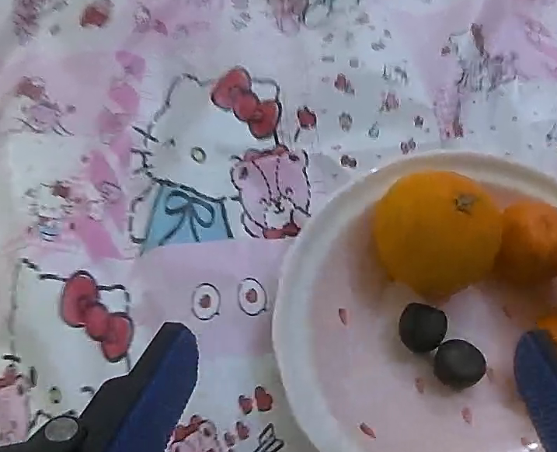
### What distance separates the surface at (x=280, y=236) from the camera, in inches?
Roughly 9.7 in.

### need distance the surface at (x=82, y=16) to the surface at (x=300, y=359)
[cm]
Roughly 30.3 cm.

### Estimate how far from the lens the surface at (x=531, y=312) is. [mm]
Roughly 221 mm.

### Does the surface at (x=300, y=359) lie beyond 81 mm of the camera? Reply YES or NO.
YES.

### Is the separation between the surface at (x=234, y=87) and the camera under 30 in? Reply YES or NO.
YES.

